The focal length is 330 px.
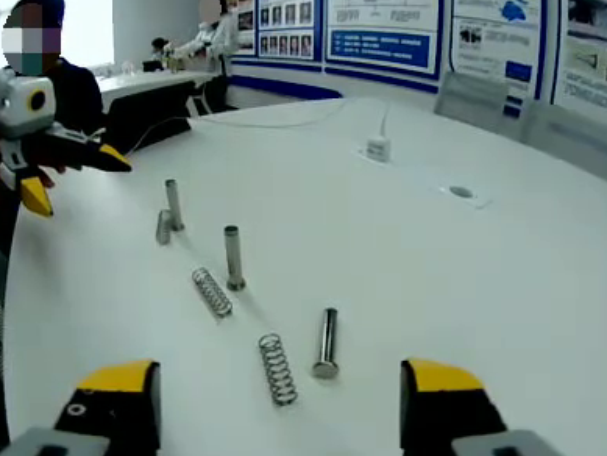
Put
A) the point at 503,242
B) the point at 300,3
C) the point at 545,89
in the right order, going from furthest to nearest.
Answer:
the point at 300,3 → the point at 545,89 → the point at 503,242

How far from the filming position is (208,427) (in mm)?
165

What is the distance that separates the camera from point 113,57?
329.5cm

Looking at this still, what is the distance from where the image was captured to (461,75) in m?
1.714

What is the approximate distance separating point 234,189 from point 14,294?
312 mm

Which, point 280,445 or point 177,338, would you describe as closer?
point 280,445

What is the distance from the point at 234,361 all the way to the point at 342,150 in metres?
0.480

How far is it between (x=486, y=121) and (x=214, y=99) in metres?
2.004

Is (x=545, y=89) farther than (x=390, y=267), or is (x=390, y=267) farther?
(x=545, y=89)

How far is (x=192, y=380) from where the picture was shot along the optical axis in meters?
0.194

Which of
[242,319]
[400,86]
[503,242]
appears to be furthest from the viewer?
[400,86]

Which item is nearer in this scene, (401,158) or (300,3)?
(401,158)

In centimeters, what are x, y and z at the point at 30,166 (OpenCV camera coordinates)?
(-26.7, -5.7, 23.7)

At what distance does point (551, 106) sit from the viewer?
29.50 inches

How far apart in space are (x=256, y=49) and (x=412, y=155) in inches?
141.63

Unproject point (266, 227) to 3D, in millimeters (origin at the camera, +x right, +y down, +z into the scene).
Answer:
(-41, -1, 363)

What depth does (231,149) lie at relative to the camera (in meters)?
0.598

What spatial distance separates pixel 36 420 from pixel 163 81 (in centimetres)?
220.2

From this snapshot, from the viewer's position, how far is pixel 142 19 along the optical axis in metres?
3.331

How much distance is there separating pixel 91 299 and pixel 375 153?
0.480m

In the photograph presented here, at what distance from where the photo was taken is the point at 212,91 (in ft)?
7.723

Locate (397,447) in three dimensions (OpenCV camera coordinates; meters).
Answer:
(0.057, 0.130, 0.158)

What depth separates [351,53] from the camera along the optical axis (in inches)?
99.20
